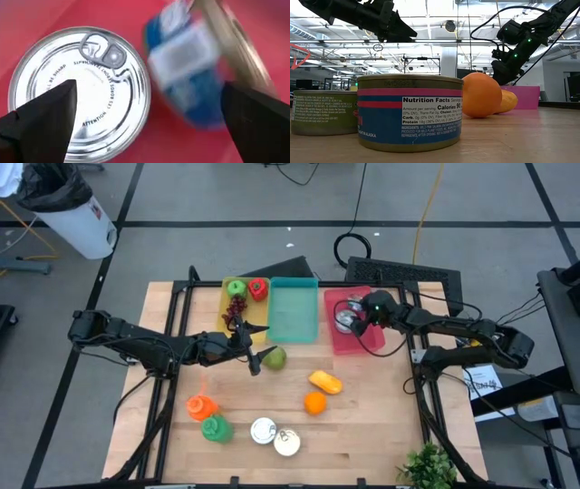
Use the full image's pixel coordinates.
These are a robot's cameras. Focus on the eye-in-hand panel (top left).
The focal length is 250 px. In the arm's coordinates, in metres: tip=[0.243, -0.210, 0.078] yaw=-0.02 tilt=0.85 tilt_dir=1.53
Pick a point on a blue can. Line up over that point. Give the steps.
Blue can: pixel (199, 58)
Spot straight below the gripper: (140, 111)
Gap right in the picture ≈ 0.026 m
Gap up in the picture ≈ 0.016 m
Picture right, in the arm's axes = (cos(yaw), sin(yaw)) = (cos(-0.02), sin(-0.02)) = (1.000, -0.020)
Picture up, in the arm's axes = (-sin(yaw), cos(yaw)) = (0.020, 1.000)
Move = gap right × picture right + gap up × picture up = 0.026 × (1.000, -0.020) + 0.016 × (0.020, 1.000) = (0.026, 0.015) m
Target = tip + move = (0.243, -0.210) + (0.026, 0.015) = (0.269, -0.195) m
Distance to move = √(0.026² + 0.015²) = 0.030 m
Lined up already (within 0.02 m)? 0.030 ≥ 0.02, so no
